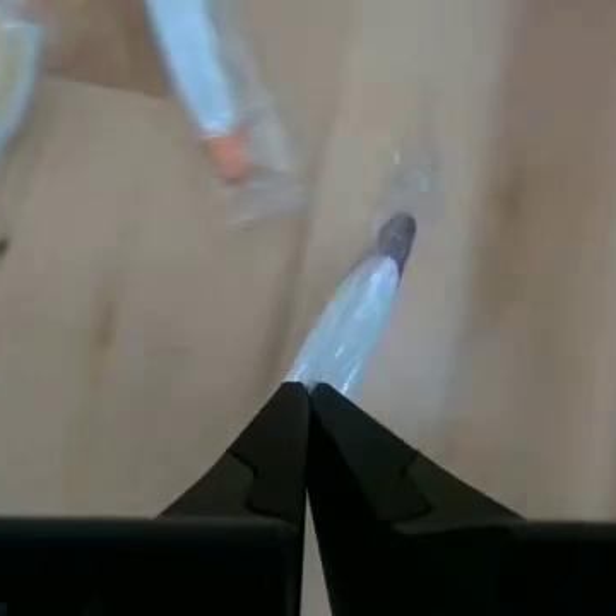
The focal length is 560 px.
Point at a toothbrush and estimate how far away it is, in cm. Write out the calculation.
Pixel: (187, 33)
Opposite edges: (179, 95), (230, 82)
Size in pixels = √((230 − 179)² + (95 − 82)²) = 53 px
Real size ≈ 1.4 cm
Depth = focal length × real size ÷ size in pixels = 560 × 1.4 ÷ 53 = 14.8 cm
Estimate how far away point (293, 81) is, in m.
0.152
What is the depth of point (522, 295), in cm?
14.5
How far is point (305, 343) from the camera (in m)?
0.142
